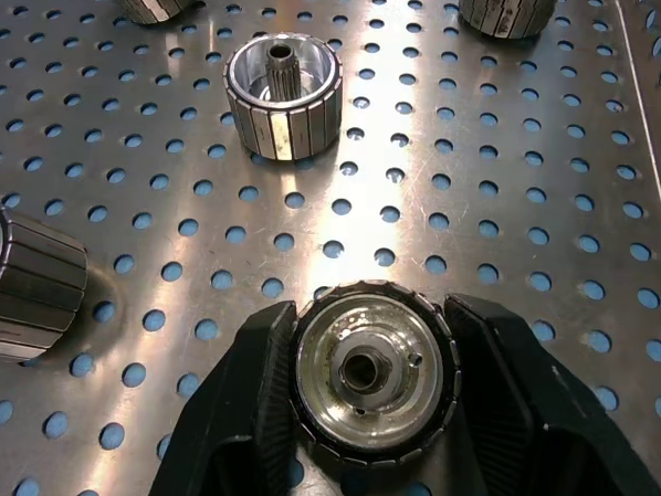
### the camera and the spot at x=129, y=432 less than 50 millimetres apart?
No

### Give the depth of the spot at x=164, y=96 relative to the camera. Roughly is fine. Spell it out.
One hundred sixty millimetres

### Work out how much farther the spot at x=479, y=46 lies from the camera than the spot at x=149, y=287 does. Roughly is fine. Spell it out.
Forty millimetres

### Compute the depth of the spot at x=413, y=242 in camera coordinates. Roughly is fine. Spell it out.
One hundred twenty-eight millimetres

